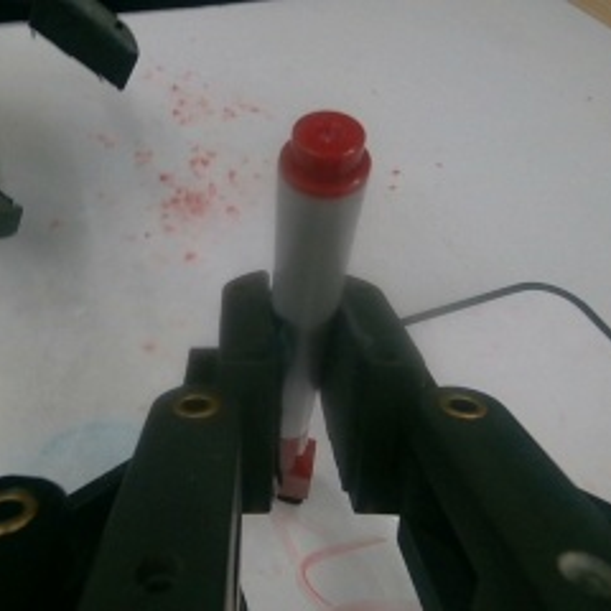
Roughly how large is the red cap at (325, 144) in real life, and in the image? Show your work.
True span ≈ 1.1 cm
Opposite edges: (325, 110), (325, 197)
Span in the image = 197 − 110 = 87 px
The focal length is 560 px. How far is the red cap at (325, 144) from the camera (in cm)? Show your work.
Depth = focal length × true span / span in the image = 560 × 1.1 / 87 = 7.1 cm
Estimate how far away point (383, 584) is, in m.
0.14
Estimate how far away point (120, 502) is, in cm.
5.6
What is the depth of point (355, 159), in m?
0.07
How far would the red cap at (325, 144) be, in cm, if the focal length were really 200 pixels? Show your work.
Depth = focal length × true span / span in the image = 200 × 1.1 / 87 = 2.5 cm
